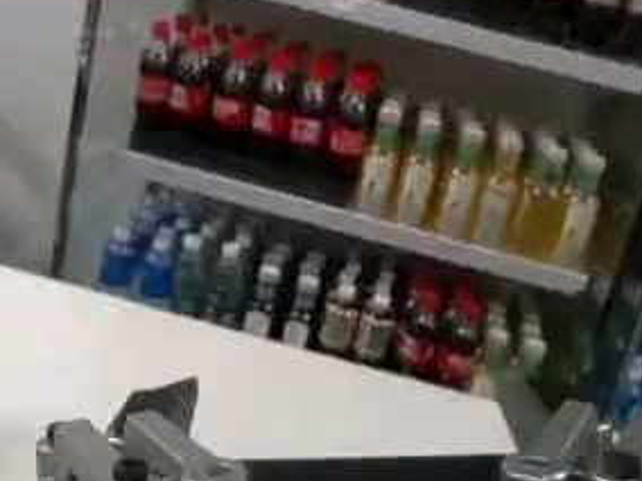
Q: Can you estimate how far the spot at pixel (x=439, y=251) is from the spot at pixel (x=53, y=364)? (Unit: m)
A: around 0.88 m
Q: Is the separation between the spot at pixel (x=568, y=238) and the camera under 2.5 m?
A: yes
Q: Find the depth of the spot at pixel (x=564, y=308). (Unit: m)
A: around 1.41 m
